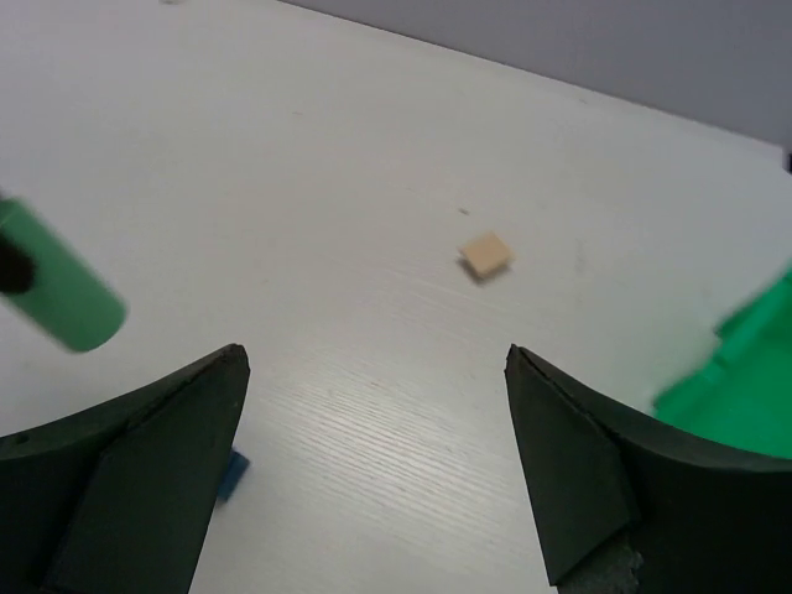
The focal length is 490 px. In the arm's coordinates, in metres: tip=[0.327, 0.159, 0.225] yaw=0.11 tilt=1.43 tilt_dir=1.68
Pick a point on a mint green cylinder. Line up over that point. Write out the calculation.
Mint green cylinder: at (76, 308)
Where the gripper would land: (385, 487)
Error right in the picture ≈ -0.119 m
Error up in the picture ≈ 0.031 m
Picture right, in the arm's axes = (cos(yaw), sin(yaw)) = (cos(0.11), sin(0.11)) = (0.994, 0.110)
Picture up, in the arm's axes = (-sin(yaw), cos(yaw)) = (-0.110, 0.994)
Move = error right * picture right + error up * picture up = -0.119 * (0.994, 0.110) + 0.031 * (-0.110, 0.994) = (-0.122, 0.018) m
Goal = tip + move = (0.327, 0.159) + (-0.122, 0.018) = (0.205, 0.177) m
Length of the move = sqrt((-0.122)^2 + 0.018^2) = 0.123 m
Lined up to begin with (within 0.02 m)? 0.123 >= 0.02, so no
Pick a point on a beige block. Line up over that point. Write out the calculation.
Beige block: at (488, 254)
Where the gripper would land: (385, 487)
Error right in the picture ≈ 0.082 m
Error up in the picture ≈ 0.179 m
Picture right, in the arm's axes = (cos(yaw), sin(yaw)) = (cos(0.11), sin(0.11)) = (0.994, 0.110)
Picture up, in the arm's axes = (-sin(yaw), cos(yaw)) = (-0.110, 0.994)
Move = error right * picture right + error up * picture up = 0.082 * (0.994, 0.110) + 0.179 * (-0.110, 0.994) = (0.062, 0.187) m
Goal = tip + move = (0.327, 0.159) + (0.062, 0.187) = (0.389, 0.346) m
Length of the move = sqrt(0.062^2 + 0.187^2) = 0.197 m
Lined up to begin with (within 0.02 m)? 0.197 >= 0.02, so no
